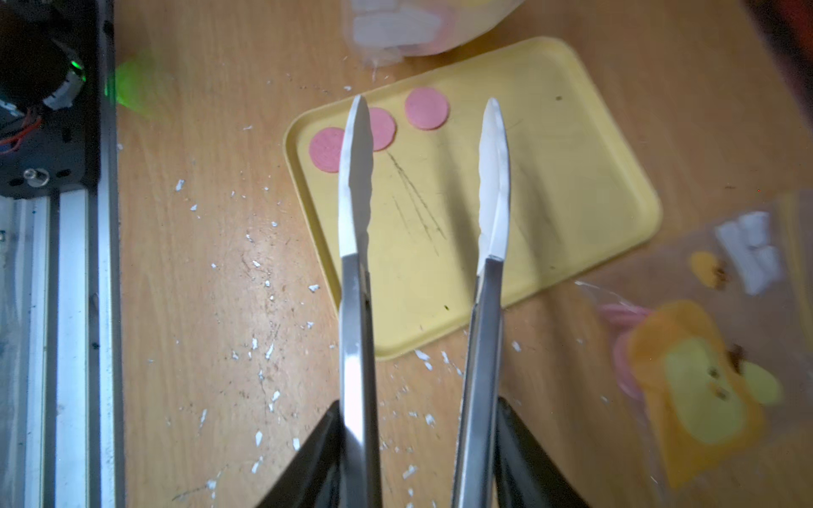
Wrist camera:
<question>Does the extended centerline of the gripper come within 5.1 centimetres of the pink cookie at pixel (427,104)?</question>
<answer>no</answer>
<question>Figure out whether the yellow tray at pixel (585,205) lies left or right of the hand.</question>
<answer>right</answer>
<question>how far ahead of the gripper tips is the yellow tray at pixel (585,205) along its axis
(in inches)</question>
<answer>around 7.9 inches</answer>
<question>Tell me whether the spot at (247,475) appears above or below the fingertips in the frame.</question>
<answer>below</answer>
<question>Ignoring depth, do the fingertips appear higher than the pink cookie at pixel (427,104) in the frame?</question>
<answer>no</answer>
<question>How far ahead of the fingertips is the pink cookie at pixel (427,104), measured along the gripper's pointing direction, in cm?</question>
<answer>around 25.2 centimetres</answer>
